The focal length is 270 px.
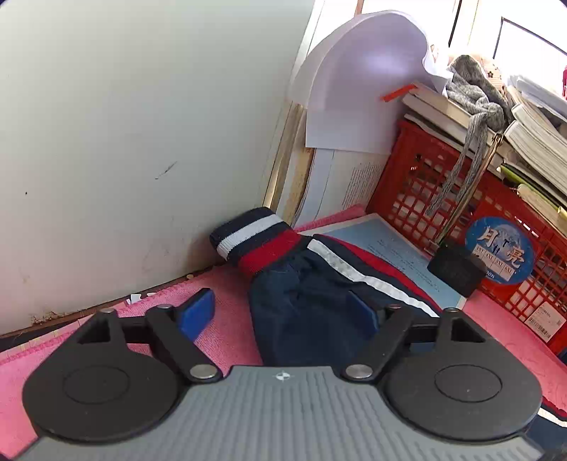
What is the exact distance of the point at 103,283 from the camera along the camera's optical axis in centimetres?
12.4

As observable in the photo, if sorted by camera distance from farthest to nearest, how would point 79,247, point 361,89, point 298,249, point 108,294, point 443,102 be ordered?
point 443,102
point 361,89
point 298,249
point 108,294
point 79,247

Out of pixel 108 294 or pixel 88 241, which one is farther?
pixel 108 294

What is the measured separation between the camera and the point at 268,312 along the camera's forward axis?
0.428ft

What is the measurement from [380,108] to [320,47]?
0.122 metres

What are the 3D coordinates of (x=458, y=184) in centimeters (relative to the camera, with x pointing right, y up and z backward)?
(19.3, 5.0, -24.3)

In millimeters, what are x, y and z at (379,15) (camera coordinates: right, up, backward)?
(60, 134, -116)

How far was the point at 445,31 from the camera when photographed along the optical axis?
0.313 meters

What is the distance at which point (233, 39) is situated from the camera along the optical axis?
0.104m

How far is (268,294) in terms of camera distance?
13.5cm

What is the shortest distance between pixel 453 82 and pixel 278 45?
276mm

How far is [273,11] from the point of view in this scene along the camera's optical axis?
105mm

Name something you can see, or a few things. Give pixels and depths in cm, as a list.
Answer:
- blue booklet [389,245]: 27.7 cm
- striped knit cuff [255,234]: 16.3 cm
- red crate [442,184]: 26.5 cm
- black box [455,271]: 24.3 cm
- white wall [124,142]: 9.8 cm
- pink towel [226,330]: 14.3 cm

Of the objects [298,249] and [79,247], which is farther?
[298,249]

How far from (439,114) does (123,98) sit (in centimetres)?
29.4

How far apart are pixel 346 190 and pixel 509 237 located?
0.209 meters

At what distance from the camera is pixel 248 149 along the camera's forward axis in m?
0.156

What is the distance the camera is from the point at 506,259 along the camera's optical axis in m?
0.231
